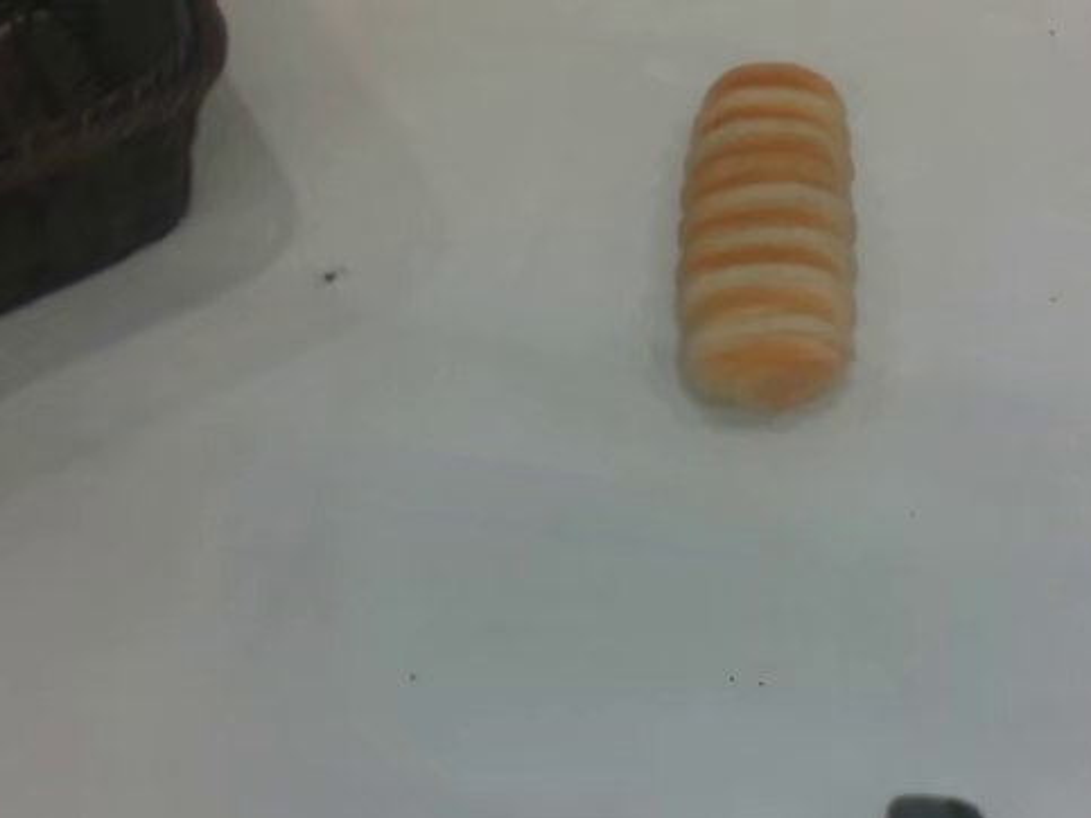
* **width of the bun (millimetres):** 63
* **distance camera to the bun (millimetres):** 478
